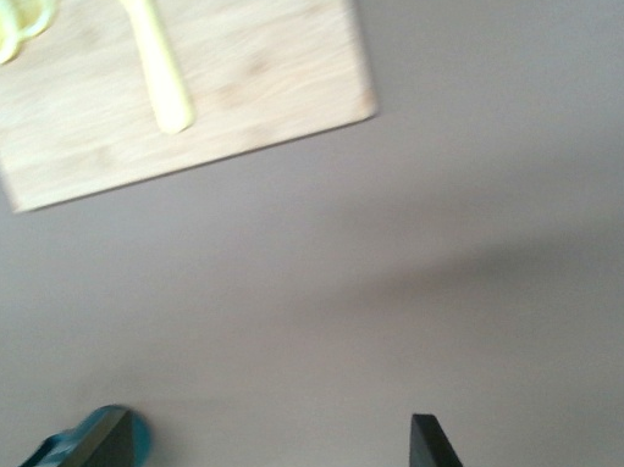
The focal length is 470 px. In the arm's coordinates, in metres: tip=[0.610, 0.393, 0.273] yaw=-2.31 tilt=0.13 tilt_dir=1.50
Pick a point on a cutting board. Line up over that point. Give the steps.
Cutting board: pixel (263, 35)
Where the gripper would land: (323, 258)
Error right in the image ~ -0.047 m
Error up in the image ~ 0.188 m
Image right, in the arm's axes = (cos(yaw), sin(yaw)) = (cos(-2.31), sin(-2.31)) = (-0.674, -0.739)
Image up, in the arm's axes = (-sin(yaw), cos(yaw)) = (0.739, -0.674)
Move = error right * image right + error up * image up = -0.047 * (-0.674, -0.739) + 0.188 * (0.739, -0.674) = (0.171, -0.092) m
Goal = tip + move = (0.610, 0.393) + (0.171, -0.092) = (0.781, 0.301) m
Distance to move = sqrt(0.171**2 + (-0.092)**2) = 0.194 m
Lined up before moving (within 0.02 m)? 0.194 >= 0.02, so no
